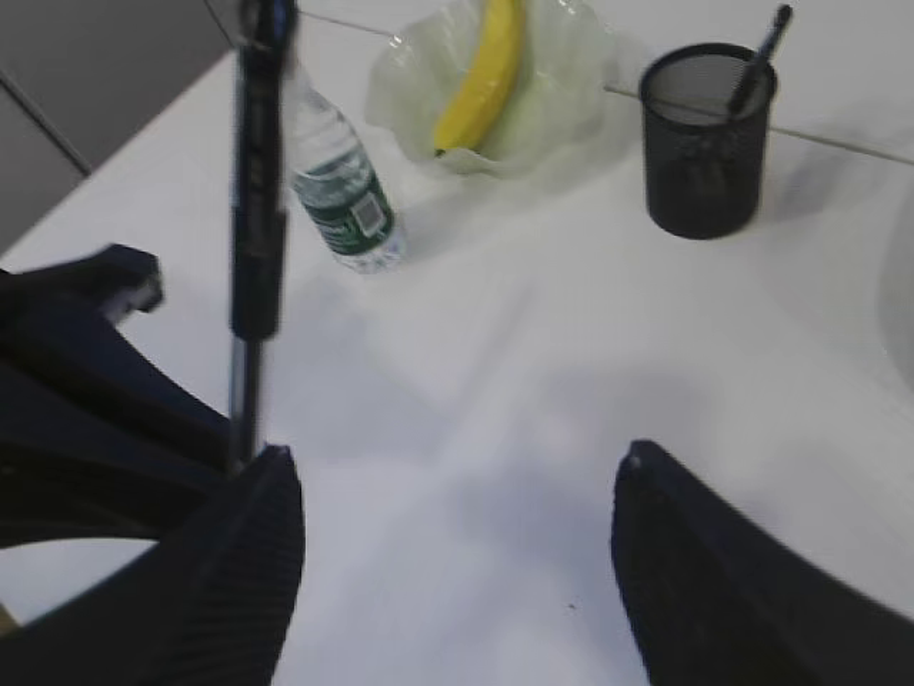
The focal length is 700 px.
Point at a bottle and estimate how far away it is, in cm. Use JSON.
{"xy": [344, 200], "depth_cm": 50.5}
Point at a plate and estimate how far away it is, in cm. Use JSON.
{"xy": [571, 100], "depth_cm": 61.9}
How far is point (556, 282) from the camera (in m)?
0.520
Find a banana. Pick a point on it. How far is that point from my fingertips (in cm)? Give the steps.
Where the fingertips would meet: at (452, 462), depth: about 12.1 cm
Banana: at (486, 73), depth: about 62.3 cm
Forward = object depth - fingertip depth = 62.3 - 12.1 = 50.2 cm
Right of the fingertips: about 2.5 cm
Down from the fingertips: about -23.9 cm
Distance = sqrt(forward^2 + right^2 + down^2) = sqrt(50.2^2 + 2.5^2 + (-23.9)^2) = 55.7 cm
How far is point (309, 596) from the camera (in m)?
0.431
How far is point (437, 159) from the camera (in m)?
0.564
